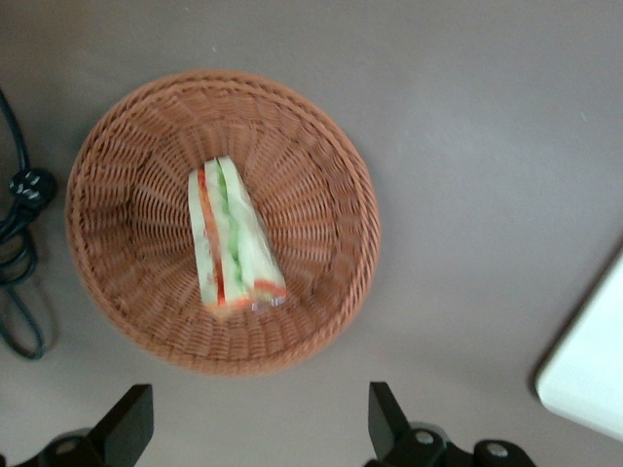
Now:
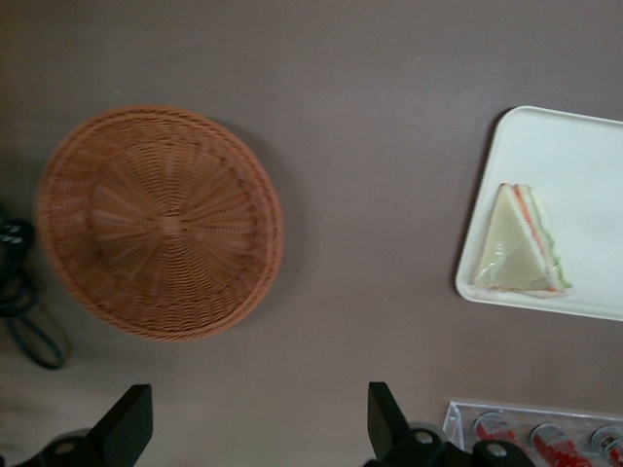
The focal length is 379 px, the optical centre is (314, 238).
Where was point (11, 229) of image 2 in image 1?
[31, 180]
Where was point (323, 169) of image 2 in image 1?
[431, 212]
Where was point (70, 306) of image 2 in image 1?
[72, 290]
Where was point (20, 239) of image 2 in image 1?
[37, 194]
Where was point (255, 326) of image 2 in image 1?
[289, 370]
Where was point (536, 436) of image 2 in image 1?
out of view
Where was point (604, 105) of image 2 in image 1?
out of view
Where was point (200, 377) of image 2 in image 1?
[202, 412]
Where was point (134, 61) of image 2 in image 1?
[248, 19]
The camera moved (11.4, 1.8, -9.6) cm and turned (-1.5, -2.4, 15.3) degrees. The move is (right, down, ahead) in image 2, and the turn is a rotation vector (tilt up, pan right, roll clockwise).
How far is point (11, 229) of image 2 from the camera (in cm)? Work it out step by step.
In image 1: (31, 180)
Lens distortion: small
With the camera's turn undone = (31, 180) rotated by (1.5, 2.4, -15.3) degrees = (48, 244)
Shift in x = 48 - 11 = 37 px
Pixels from centre = 48 - 314 = -266 px
Depth = (focal length · move right - pixels from centre · move ahead) / shift = (379 · 11.4 - (-266) · (-9.6)) / 37 = (4320.6 - 2553.6) / 37 = 1767 / 37 = 47.8 cm
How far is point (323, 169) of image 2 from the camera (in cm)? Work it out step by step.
In image 1: (431, 212)
Lens distortion: small
With the camera's turn undone = (431, 212) rotated by (1.5, 2.4, -15.3) degrees = (436, 169)
Shift in x = 436 - 323 = 113 px
Pixels from centre = 436 - 314 = 122 px
Depth = (focal length · move right - pixels from centre · move ahead) / shift = (379 · 11.4 - 122 · (-9.6)) / 113 = (4320.6 - (-1171.2)) / 113 = 5491.8 / 113 = 48.6 cm
